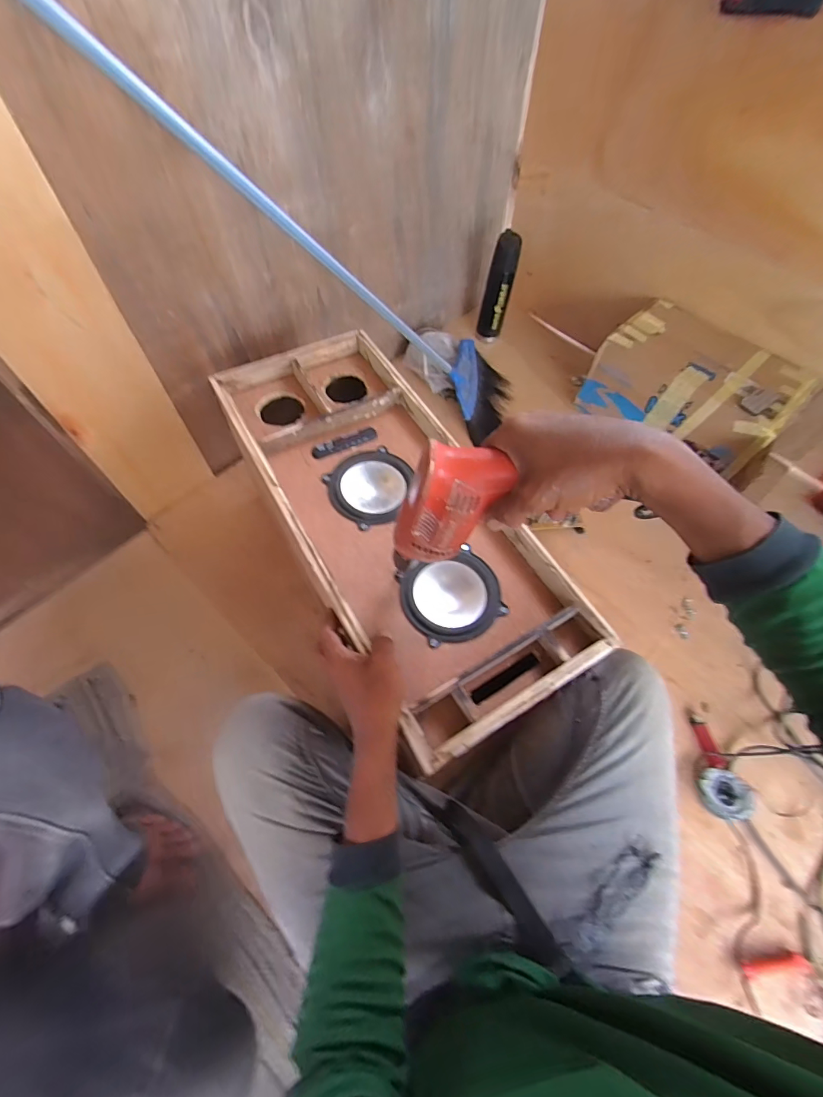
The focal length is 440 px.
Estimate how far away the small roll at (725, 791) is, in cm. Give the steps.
Endpoints: (699, 794), (754, 794)
Real size ≈ 8.5 cm
Size in pixels = 754 - 699 = 55 px
Distance from the camera = focal length × real size / size in pixels = 440 × 8.5 / 55 = 68.0 cm
